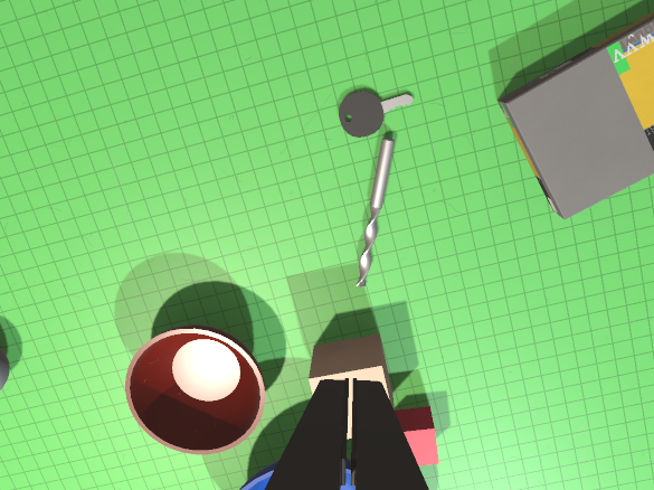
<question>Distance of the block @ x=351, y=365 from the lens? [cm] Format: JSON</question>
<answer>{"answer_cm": 37.1}</answer>
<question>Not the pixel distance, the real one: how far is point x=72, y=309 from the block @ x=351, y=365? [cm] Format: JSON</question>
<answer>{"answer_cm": 19.0}</answer>
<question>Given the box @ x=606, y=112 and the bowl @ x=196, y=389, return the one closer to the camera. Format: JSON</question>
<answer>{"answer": "box"}</answer>
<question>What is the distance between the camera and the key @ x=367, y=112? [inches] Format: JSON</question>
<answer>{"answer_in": 14.2}</answer>
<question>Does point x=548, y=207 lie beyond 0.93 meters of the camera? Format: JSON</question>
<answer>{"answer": false}</answer>
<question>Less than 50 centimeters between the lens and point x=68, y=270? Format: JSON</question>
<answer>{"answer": true}</answer>
